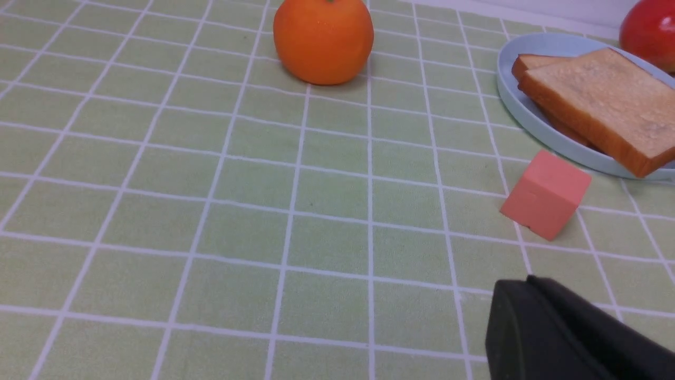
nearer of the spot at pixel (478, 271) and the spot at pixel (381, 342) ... the spot at pixel (381, 342)
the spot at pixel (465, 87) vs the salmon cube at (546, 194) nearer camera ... the salmon cube at (546, 194)
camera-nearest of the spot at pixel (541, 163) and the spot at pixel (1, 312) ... the spot at pixel (1, 312)
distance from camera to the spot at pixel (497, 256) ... 28.3 cm
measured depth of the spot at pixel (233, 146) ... 30.8 cm
